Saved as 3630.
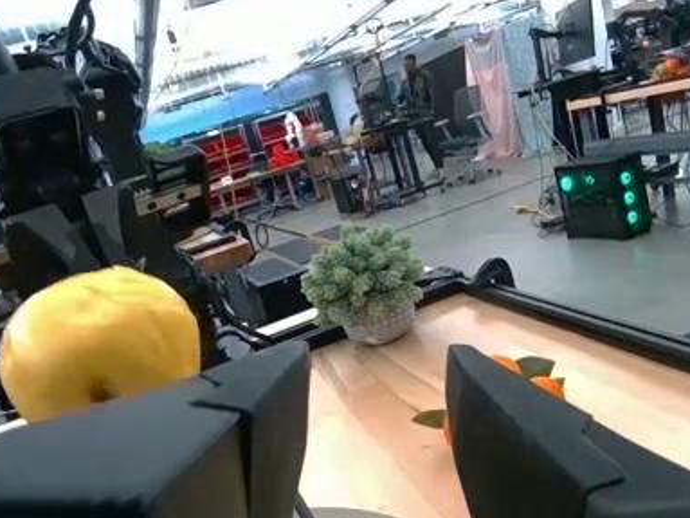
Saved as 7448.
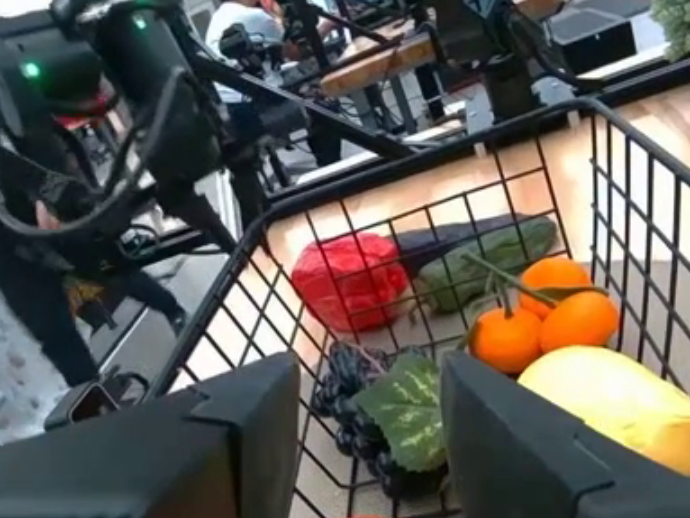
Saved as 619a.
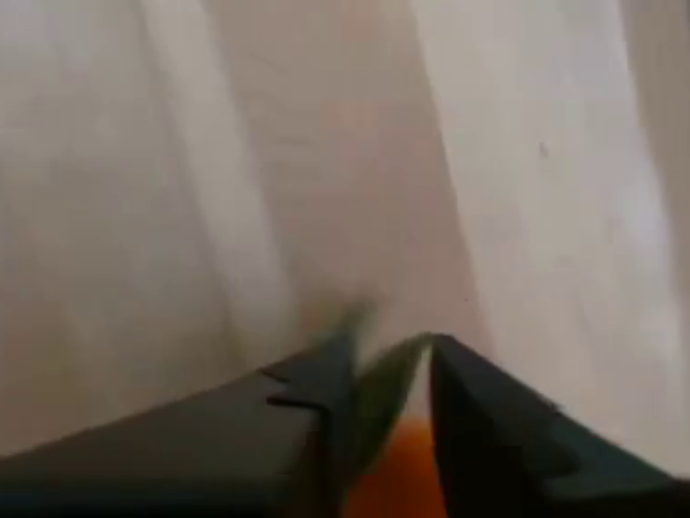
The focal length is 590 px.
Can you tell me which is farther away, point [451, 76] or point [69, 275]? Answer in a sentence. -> Point [451, 76], it's more distant.
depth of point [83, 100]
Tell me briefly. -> 10.3 cm or so.
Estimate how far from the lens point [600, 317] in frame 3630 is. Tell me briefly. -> 60.1 cm.
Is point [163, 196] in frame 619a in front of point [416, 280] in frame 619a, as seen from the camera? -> yep
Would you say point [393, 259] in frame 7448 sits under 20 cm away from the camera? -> nope
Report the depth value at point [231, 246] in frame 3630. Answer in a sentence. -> I'd say 258.4 cm.
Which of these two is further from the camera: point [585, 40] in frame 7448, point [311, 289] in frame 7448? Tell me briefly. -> point [585, 40] in frame 7448
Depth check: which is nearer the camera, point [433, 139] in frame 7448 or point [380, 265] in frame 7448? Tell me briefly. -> Point [380, 265] in frame 7448, I think.
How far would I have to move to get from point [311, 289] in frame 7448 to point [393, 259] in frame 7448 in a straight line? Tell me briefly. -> Roughly 7.2 cm.
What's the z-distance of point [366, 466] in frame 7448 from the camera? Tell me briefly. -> Somewhere near 29.4 cm.
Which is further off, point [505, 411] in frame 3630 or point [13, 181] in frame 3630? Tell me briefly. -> Probably point [13, 181] in frame 3630.
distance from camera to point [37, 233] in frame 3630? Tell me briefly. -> Looks like 28.5 cm.
